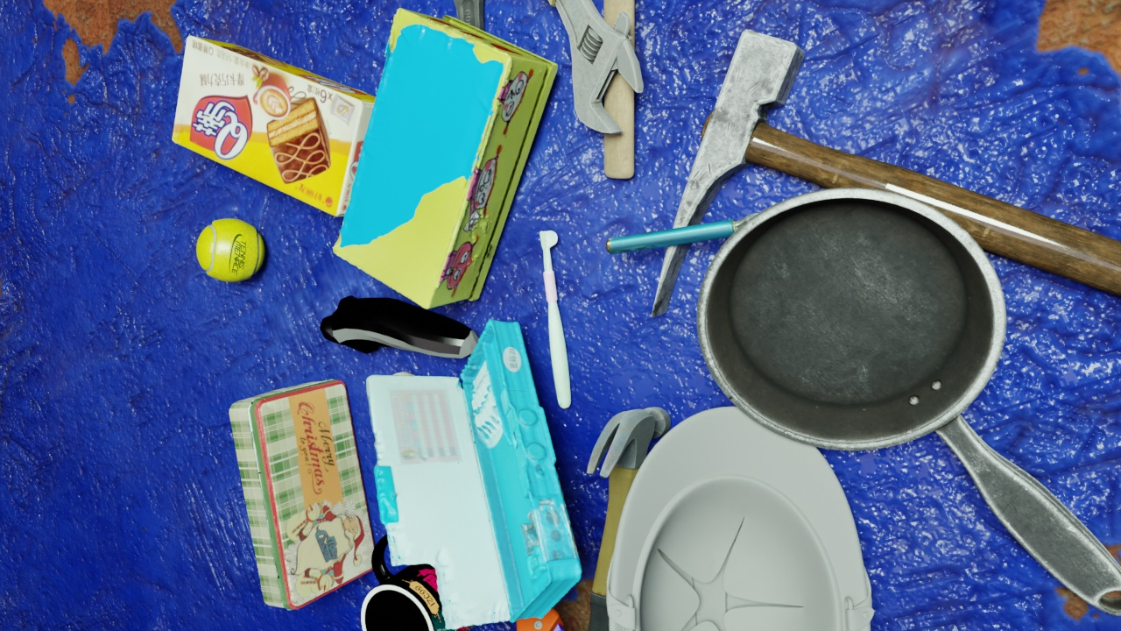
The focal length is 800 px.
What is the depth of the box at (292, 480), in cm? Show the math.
Edges: (282, 388), (320, 598)
True size ≈ 21.0 cm
Apparent size = √((320 - 282)² + (598 - 388)²) = 213 px
Distance from the camera = focal length × true size / apparent size = 800 × 21.0 / 213 = 78.9 cm
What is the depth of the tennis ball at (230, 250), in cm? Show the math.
Edges: (196, 250), (264, 250)
True size ≈ 7.1 cm
Apparent size = 264 - 196 = 68 px
Distance from the camera = focal length × true size / apparent size = 800 × 7.1 / 68 = 83.5 cm
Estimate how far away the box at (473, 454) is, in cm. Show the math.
Edges: (485, 327), (549, 609)
True size ≈ 22.6 cm
Apparent size = √((549 - 485)² + (609 - 327)²) = 289 px
Distance from the camera = focal length × true size / apparent size = 800 × 22.6 / 289 = 62.6 cm
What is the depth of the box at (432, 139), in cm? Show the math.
Edges: (481, 30), (392, 289)
True size ≈ 23.0 cm
Apparent size = √((481 - 392)² + (289 - 30)²) = 274 px
Distance from the camera = focal length × true size / apparent size = 800 × 23.0 / 274 = 67.2 cm
